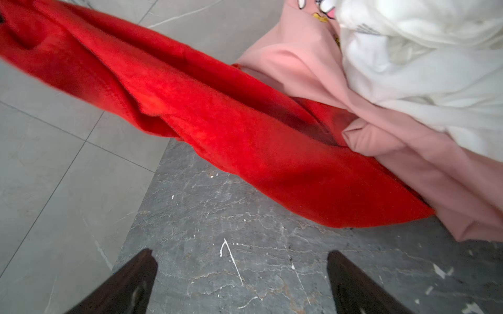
In the pointing direction, the distance still to close between the jaws and the white garment @ <442, 84> is 7 cm.
Relative to the gripper, the cloth @ <294, 58> is on the right.
The up/down offset of the white garment @ <442, 84> from the tool axis, in the end effector's frame, is 7 cm up.
Aligning the fingers with the cloth @ <294, 58>, as seen in the wrist camera, takes a vertical move of 9 cm up.
For the fingers to line up with the white garment @ <442, 84>, the hand should shift 14 cm to the right.
Counting only the direction the gripper points, the cloth @ <294, 58> is ahead of the jaw tips by 14 cm.
